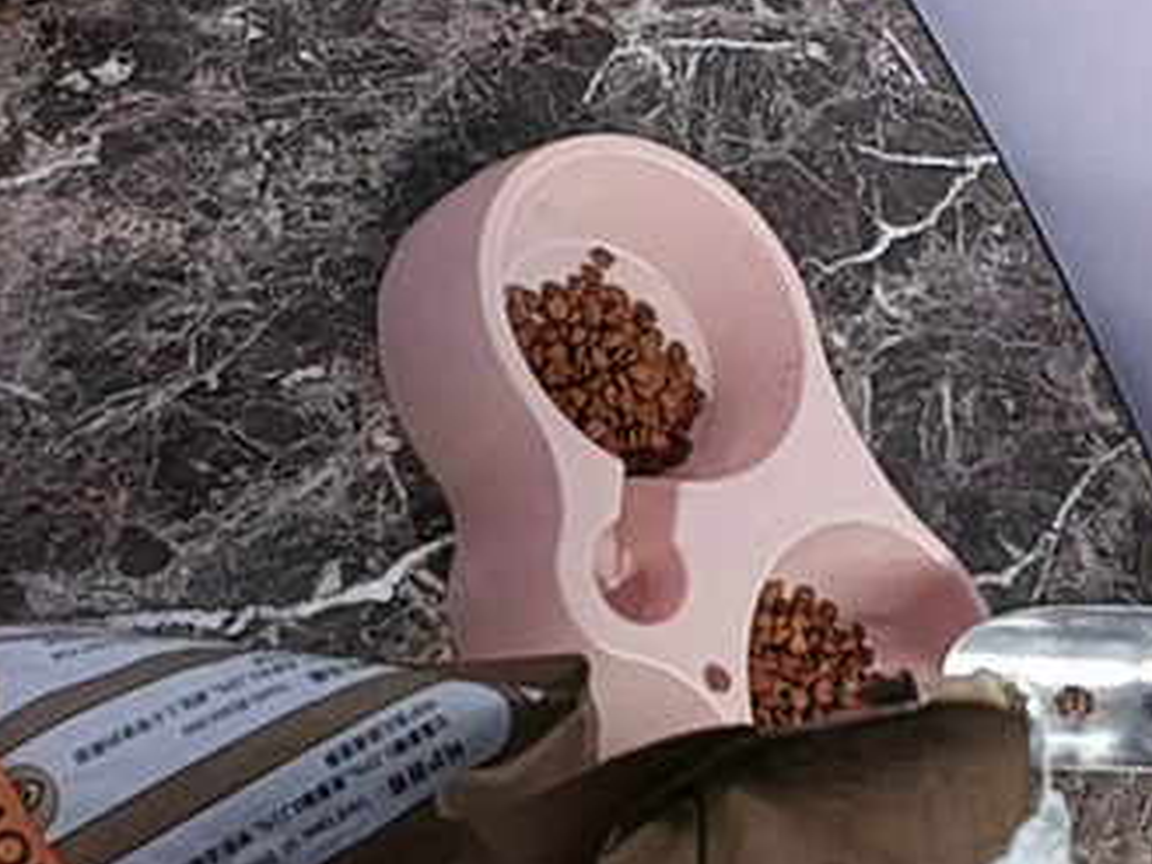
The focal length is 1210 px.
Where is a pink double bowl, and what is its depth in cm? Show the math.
Position in the image: (632, 571)
Edge pixels: (473, 183), (744, 668)
Apparent size = √((744 - 473)² + (668 - 183)²) = 556 px
Physical size ≈ 18.0 cm
Depth = focal length · physical size / apparent size = 1210 · 18.0 / 556 = 39.2 cm
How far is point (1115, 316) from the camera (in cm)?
67.9
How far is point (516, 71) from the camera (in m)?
0.456
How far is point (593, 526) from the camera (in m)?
0.363
